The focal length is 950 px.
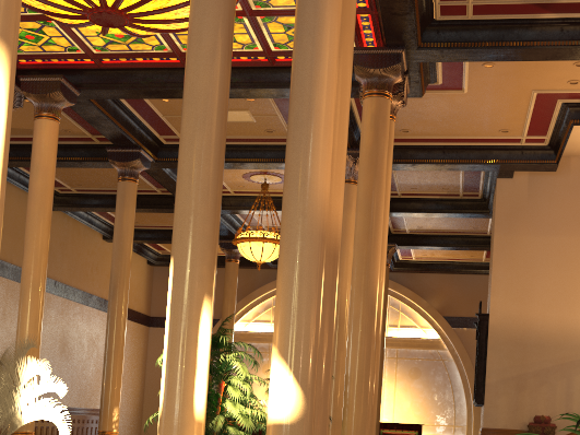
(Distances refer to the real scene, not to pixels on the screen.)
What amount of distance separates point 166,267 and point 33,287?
16.9 metres

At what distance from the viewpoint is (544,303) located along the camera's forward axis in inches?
671

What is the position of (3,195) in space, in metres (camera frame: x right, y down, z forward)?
(-1.15, -0.08, 3.90)

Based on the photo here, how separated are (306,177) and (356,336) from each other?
4.84 metres

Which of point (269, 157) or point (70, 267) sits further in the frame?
point (70, 267)

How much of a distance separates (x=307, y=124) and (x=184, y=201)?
1.07m

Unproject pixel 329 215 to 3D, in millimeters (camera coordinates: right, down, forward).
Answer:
(324, -3, 7848)

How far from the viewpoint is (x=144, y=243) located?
26117mm

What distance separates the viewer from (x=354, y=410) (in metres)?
11.3

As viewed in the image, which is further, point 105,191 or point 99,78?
point 105,191

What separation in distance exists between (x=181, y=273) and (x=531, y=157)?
35.8 feet

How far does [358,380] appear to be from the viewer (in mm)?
11391

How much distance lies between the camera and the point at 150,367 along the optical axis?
29.6 m

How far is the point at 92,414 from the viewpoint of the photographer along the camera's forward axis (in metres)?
25.2

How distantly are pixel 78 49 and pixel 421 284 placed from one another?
17186 mm

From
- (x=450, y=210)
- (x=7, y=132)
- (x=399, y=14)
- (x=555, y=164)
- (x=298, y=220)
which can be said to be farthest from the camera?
(x=450, y=210)

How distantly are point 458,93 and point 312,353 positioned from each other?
840cm

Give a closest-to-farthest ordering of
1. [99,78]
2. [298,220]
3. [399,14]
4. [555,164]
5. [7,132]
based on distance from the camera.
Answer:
[7,132] < [298,220] < [399,14] < [99,78] < [555,164]

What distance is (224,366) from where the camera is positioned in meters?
7.60

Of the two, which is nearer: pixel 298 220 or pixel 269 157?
pixel 298 220

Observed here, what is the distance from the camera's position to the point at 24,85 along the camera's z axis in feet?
45.4

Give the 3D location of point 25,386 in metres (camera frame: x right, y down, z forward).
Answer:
(-3.56, 2.29, 12.75)

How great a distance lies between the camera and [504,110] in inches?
593
